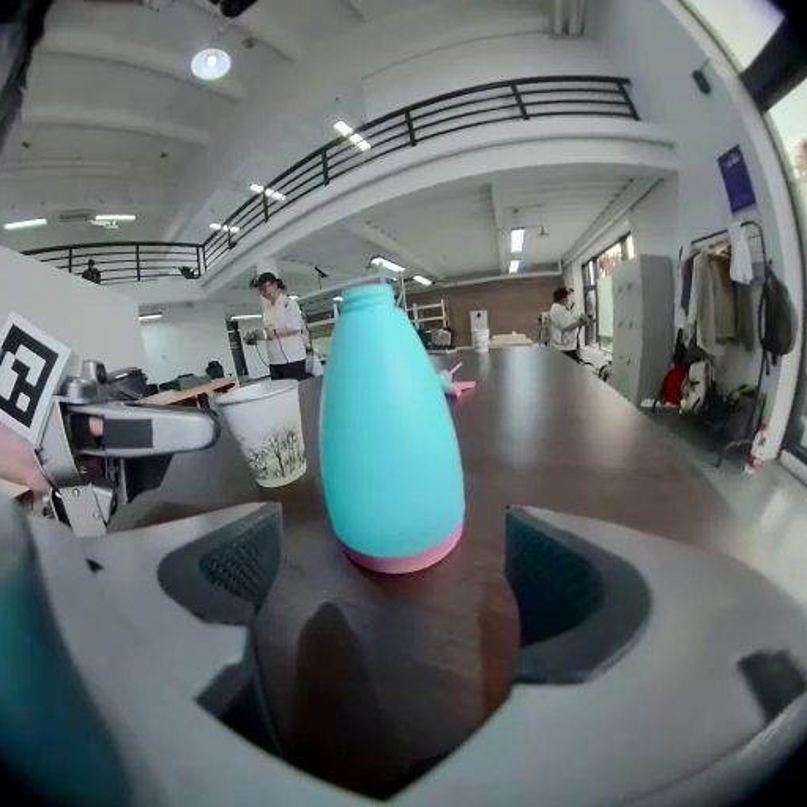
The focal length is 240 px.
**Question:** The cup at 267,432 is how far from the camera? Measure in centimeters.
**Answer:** About 19.6 cm

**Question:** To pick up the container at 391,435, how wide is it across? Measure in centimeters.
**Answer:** About 7.4 cm

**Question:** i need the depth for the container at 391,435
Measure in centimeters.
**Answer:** About 11.4 cm

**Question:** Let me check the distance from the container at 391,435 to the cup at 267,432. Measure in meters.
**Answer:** About 0.138 m

